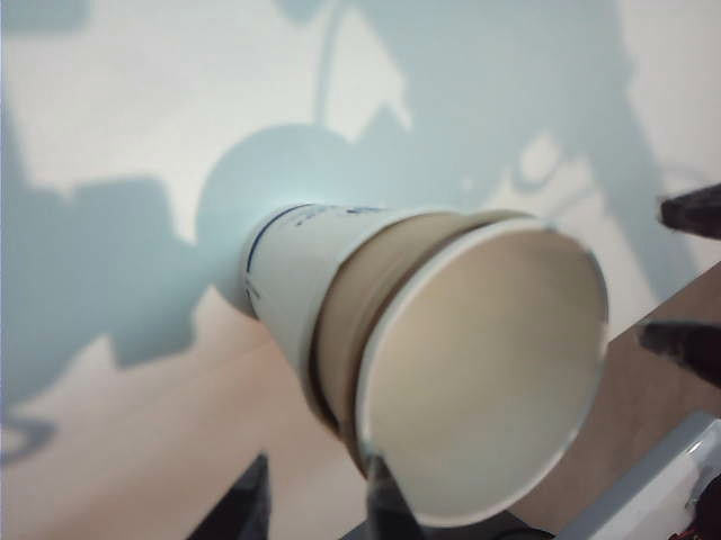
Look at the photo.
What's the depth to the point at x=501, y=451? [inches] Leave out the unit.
5.5
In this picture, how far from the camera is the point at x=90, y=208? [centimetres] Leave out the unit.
16.6
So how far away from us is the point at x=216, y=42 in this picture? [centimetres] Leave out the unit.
17.4
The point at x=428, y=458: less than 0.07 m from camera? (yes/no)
No
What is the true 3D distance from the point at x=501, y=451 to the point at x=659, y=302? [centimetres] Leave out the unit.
28.4
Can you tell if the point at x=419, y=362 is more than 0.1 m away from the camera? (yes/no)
Yes
